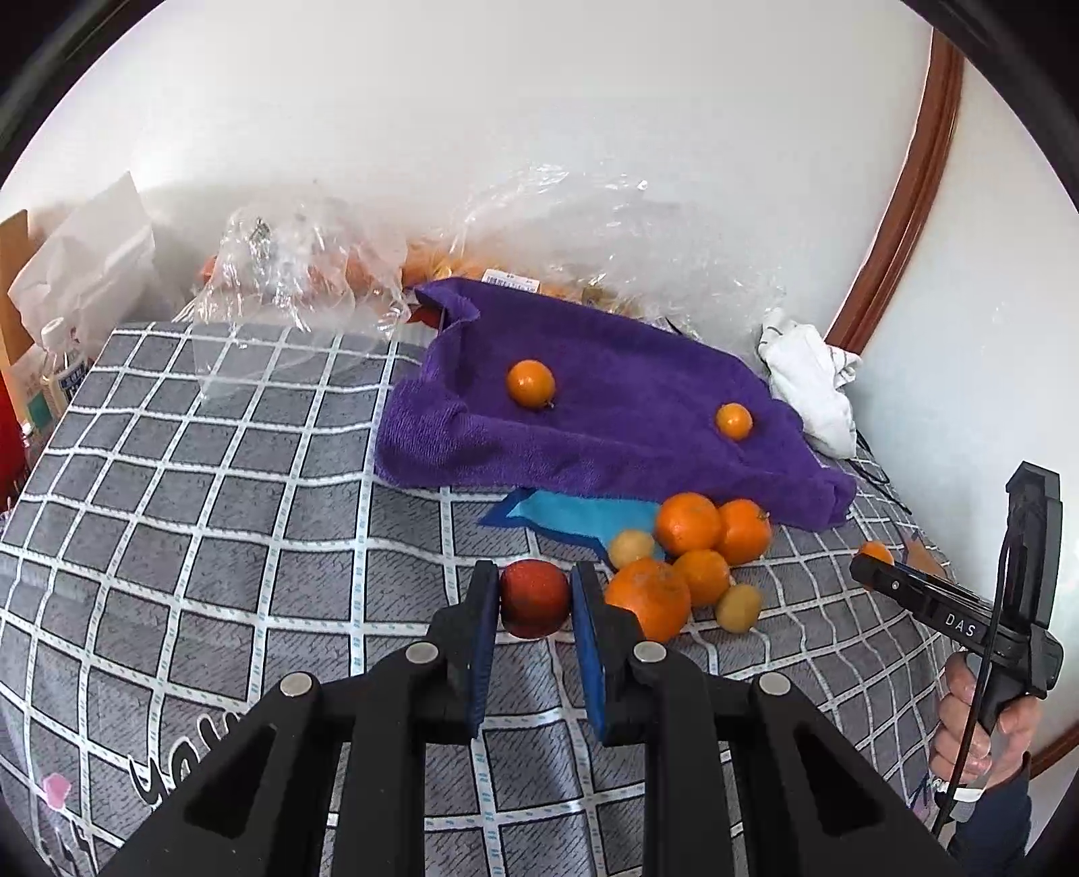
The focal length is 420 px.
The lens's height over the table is 16.0 cm.
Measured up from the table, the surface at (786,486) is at 3.1 cm.
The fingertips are 5.1 cm off the table.
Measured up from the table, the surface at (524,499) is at 0.0 cm.
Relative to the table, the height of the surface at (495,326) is 1.6 cm.
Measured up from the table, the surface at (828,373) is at 8.4 cm.
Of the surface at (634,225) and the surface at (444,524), the surface at (634,225) is higher.
